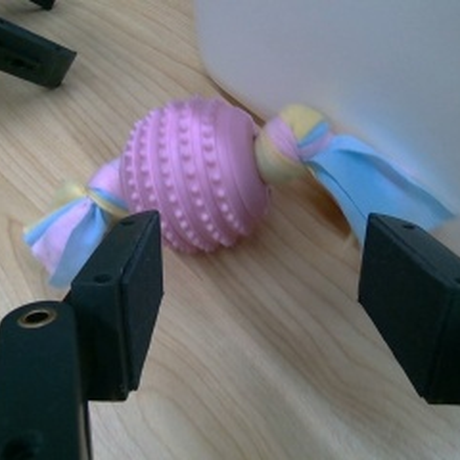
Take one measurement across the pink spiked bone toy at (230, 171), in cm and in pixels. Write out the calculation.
Real span ≈ 4.8 cm
Edges: (220, 100), (240, 237)
Apparent span = √((240 - 220)² + (237 - 100)²) = 138 px
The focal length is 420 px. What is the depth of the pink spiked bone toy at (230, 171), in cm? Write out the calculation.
Depth = focal length × real span / apparent span = 420 × 4.8 / 138 = 14.6 cm
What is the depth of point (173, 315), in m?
0.162
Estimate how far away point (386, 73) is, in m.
0.131
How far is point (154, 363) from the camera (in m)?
0.153
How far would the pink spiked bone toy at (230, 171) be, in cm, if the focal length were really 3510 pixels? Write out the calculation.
Depth = focal length × real span / apparent span = 3510 × 4.8 / 138 = 122.1 cm
